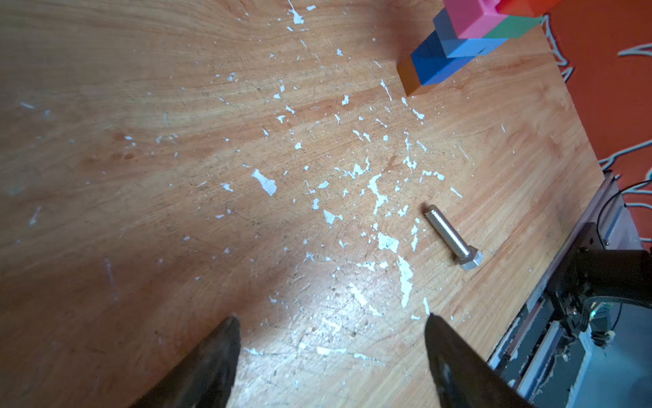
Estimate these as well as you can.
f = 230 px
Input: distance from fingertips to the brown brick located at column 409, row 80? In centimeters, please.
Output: 22.9
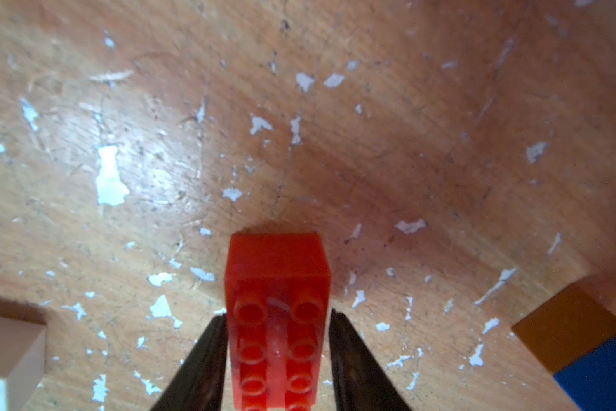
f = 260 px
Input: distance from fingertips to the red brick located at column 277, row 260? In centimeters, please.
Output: 3.1
